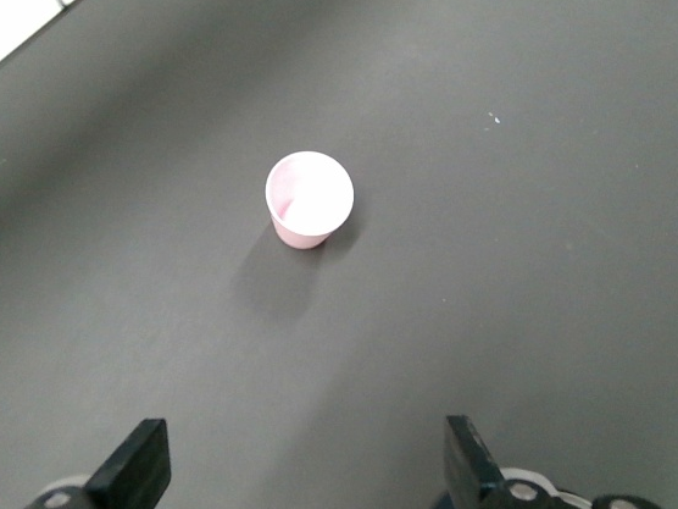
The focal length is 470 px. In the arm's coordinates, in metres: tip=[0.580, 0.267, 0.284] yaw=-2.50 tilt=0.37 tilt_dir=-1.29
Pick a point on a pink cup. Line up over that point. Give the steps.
Pink cup: at (309, 200)
Spot straight below the gripper: (286, 416)
Gap right in the picture ≈ 0.018 m
Gap up in the picture ≈ 0.201 m
Picture right, in the arm's axes = (cos(yaw), sin(yaw)) = (cos(-2.50), sin(-2.50)) = (-0.801, -0.598)
Picture up, in the arm's axes = (-sin(yaw), cos(yaw)) = (0.598, -0.801)
Move = gap right × picture right + gap up × picture up = 0.018 × (-0.801, -0.598) + 0.201 × (0.598, -0.801) = (0.106, -0.172) m
New position = tip + move = (0.580, 0.267) + (0.106, -0.172) = (0.686, 0.095) m
Length of the move = √(0.106² + (-0.172)²) = 0.202 m
Lined up before moving (within 0.02 m)? 0.202 ≥ 0.02, so no
